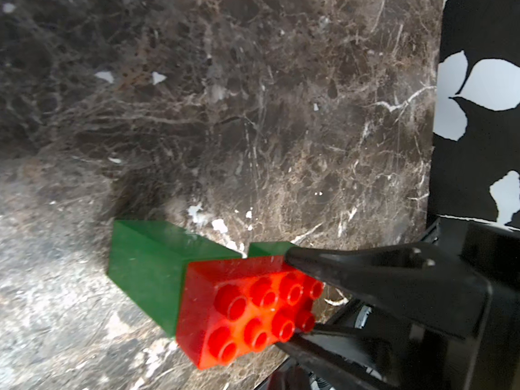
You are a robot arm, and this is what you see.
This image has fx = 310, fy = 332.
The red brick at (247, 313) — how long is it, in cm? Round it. 6
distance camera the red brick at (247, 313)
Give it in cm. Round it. 11
